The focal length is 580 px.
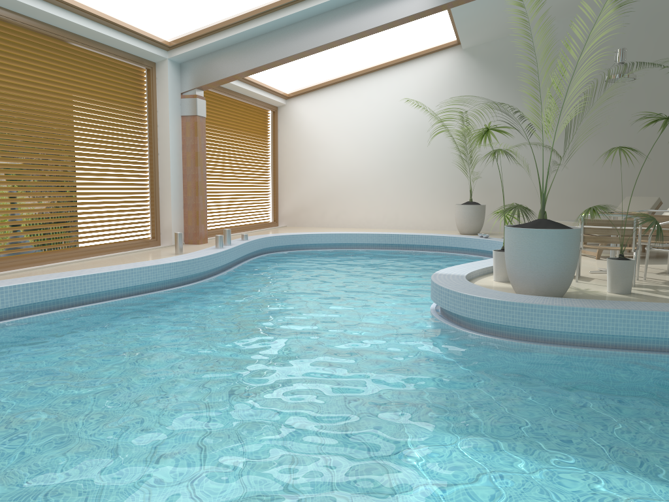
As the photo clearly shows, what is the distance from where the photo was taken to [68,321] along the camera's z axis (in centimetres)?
536

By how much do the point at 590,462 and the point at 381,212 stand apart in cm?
1161

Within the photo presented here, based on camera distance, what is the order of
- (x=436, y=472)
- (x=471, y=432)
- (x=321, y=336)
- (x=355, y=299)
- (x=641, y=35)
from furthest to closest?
(x=641, y=35) > (x=355, y=299) > (x=321, y=336) > (x=471, y=432) > (x=436, y=472)

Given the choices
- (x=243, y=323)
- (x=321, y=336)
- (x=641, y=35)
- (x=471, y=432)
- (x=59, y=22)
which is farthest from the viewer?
(x=641, y=35)

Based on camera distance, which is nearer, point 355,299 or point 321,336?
point 321,336

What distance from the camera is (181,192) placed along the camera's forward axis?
9953 millimetres

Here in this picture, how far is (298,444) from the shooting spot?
2826 millimetres

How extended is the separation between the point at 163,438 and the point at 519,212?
165 inches

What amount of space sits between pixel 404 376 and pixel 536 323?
4.62 ft

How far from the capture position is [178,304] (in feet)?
20.3

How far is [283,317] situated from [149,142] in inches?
207

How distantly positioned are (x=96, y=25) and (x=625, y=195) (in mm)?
10805

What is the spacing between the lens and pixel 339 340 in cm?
476

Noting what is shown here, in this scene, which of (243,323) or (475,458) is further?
(243,323)

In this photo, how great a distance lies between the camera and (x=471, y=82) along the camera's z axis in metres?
13.2

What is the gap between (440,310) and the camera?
19.3 feet

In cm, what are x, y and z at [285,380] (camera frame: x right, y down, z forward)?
(-32, 84, 376)

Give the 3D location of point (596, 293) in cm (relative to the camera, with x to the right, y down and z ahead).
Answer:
(251, 40, 554)

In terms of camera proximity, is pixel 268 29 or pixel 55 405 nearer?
pixel 55 405

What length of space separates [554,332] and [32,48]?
6.97 meters

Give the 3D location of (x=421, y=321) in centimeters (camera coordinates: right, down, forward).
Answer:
(81, 66, 543)

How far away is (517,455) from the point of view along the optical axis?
8.93ft

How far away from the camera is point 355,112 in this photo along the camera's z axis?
14038 millimetres
